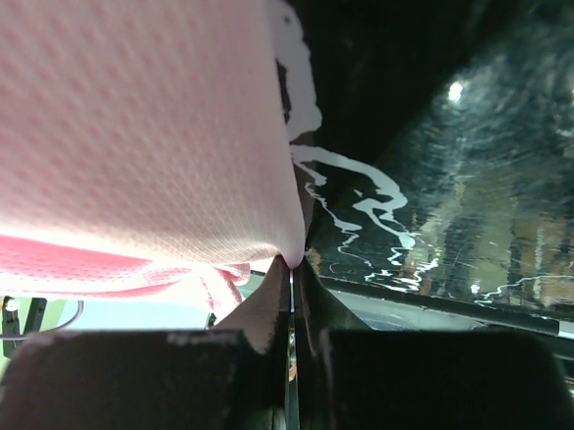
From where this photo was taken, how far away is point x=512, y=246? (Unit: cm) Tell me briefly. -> 8.1 centimetres.
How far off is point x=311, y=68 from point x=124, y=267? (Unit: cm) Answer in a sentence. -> It's about 10.3 centimetres.
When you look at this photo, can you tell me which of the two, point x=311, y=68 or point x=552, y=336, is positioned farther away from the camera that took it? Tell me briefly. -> Farther: point x=552, y=336
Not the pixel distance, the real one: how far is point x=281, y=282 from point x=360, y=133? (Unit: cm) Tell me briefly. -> About 6.7 centimetres apart.
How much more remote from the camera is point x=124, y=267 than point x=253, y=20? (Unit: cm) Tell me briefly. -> Around 8.8 centimetres, I think.
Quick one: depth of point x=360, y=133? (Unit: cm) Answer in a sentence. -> The depth is 5.1 centimetres.
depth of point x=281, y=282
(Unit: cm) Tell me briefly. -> Somewhere near 11.0 centimetres.
